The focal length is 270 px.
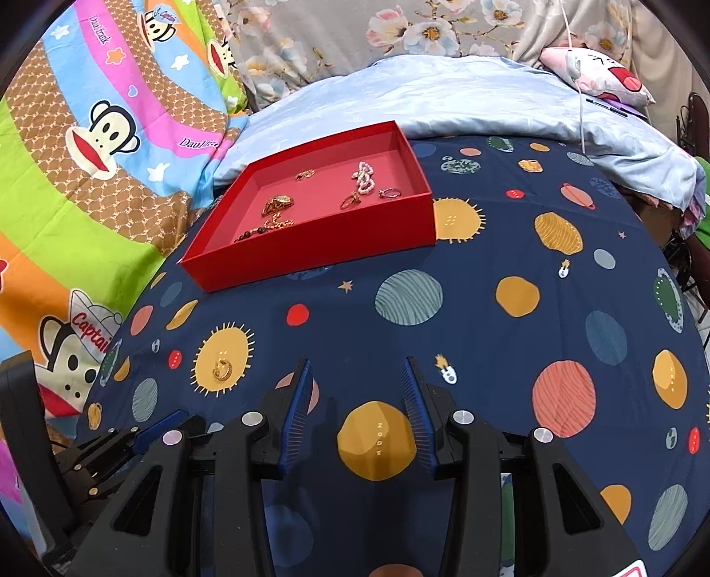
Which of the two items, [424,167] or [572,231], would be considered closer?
[572,231]

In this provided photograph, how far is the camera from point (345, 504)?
0.393 feet

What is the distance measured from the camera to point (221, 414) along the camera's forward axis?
6.86 inches

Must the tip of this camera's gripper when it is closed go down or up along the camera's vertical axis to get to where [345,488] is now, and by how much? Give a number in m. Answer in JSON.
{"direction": "down", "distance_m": 0.068}

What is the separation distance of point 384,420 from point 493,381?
0.067m

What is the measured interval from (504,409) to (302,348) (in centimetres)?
14.0

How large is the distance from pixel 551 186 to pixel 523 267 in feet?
0.501

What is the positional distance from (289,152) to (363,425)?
1.270 ft

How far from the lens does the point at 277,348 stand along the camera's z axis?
0.200 metres

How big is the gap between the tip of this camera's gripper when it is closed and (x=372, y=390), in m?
0.038

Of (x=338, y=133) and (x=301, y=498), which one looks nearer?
(x=301, y=498)

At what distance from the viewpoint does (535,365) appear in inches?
5.43

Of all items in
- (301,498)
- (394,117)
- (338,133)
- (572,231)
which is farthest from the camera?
(394,117)

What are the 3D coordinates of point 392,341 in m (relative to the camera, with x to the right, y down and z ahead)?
(0.024, 0.028, 0.178)

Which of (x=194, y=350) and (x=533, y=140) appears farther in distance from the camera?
(x=533, y=140)

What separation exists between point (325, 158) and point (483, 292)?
320 millimetres

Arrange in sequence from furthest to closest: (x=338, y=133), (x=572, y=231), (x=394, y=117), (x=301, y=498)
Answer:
(x=394, y=117) → (x=338, y=133) → (x=572, y=231) → (x=301, y=498)

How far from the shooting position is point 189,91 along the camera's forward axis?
522 millimetres

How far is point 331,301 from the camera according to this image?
21.3cm

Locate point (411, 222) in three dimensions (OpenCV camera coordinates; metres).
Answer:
(0.042, -0.058, 0.201)

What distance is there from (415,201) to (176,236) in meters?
0.425

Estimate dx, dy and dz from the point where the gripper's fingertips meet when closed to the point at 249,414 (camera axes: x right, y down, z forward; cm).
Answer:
(-3.5, 0.0, -5.3)

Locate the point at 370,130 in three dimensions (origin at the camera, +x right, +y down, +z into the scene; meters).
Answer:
(0.021, -0.244, 0.347)

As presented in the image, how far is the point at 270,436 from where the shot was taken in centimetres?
7.1

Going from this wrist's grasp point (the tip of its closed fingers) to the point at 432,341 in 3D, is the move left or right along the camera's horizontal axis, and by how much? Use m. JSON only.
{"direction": "right", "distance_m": 0.048}

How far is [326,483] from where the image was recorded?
13.0 centimetres

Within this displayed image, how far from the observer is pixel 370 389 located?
162 millimetres
